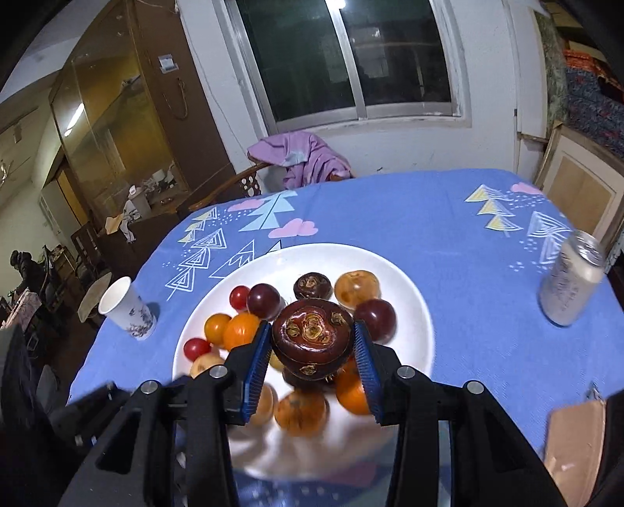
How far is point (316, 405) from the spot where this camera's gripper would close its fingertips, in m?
0.070

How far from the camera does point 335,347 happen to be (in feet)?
0.352

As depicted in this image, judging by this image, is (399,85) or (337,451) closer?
(337,451)

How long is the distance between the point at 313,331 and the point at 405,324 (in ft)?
0.415

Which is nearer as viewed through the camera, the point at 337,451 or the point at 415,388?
the point at 415,388

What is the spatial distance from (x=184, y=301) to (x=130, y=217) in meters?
1.161

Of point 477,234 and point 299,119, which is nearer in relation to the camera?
point 477,234

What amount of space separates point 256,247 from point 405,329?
0.901 ft

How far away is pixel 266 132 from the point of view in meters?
1.255

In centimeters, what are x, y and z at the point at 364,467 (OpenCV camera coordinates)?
(3.9, 15.6, 13.5)

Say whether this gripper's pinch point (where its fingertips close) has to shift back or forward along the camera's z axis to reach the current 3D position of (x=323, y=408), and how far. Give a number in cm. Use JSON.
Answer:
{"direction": "forward", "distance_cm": 2.7}

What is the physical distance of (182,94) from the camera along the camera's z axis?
2.766 ft

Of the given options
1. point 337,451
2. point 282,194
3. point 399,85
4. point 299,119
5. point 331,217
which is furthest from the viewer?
point 299,119

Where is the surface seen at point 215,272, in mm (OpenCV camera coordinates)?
(-162, 10, 372)

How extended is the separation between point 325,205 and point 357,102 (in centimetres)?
100.3

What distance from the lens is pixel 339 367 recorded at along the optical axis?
111 mm

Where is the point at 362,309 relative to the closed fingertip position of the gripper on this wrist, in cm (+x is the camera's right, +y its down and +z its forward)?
(4.0, 0.0, 7.1)

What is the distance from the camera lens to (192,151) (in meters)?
1.006

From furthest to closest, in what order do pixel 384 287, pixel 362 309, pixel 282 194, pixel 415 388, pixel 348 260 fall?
pixel 282 194 → pixel 348 260 → pixel 384 287 → pixel 362 309 → pixel 415 388

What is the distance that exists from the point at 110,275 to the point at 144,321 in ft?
5.253

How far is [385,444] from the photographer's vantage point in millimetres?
145

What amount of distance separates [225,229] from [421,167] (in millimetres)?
1093

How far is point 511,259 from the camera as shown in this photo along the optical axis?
0.234 m

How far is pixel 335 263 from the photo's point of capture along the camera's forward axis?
0.924 ft

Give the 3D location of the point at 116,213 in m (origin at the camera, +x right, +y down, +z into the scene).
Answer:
(-1.412, -0.375, 1.265)

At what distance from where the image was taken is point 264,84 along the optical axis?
1.086m

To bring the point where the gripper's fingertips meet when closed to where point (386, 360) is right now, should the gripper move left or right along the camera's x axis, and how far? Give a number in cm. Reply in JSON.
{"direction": "right", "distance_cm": 2.8}
